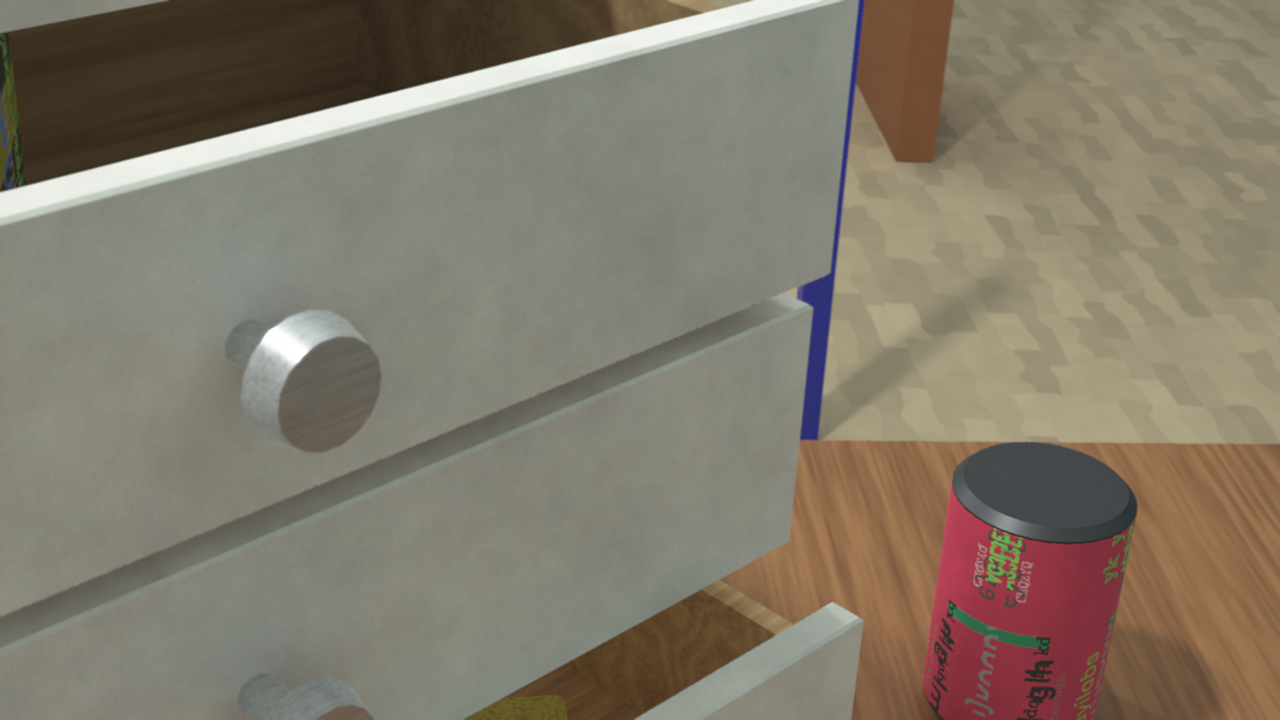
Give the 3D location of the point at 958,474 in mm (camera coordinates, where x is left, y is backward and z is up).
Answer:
(-130, -740, -47)

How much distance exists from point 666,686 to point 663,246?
20.0cm

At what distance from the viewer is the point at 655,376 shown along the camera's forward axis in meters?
0.47

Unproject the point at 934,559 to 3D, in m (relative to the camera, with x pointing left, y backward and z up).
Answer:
(-0.142, -0.880, -0.096)

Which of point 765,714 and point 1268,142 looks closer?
point 765,714

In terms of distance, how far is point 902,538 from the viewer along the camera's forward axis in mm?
895

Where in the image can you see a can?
[1027,584]

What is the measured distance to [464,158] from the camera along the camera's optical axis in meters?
0.39

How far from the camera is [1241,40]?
3893 mm

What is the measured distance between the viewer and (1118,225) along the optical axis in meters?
2.96

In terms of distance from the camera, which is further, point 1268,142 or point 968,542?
point 1268,142

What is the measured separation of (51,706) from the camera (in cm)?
36.6

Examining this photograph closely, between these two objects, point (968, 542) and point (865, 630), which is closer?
point (968, 542)

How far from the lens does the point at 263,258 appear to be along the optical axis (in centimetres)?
35.7

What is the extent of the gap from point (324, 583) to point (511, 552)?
0.191 feet

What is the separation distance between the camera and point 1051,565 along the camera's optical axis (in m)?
0.71

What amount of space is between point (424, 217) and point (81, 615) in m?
0.11

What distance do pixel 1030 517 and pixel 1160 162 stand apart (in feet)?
8.72
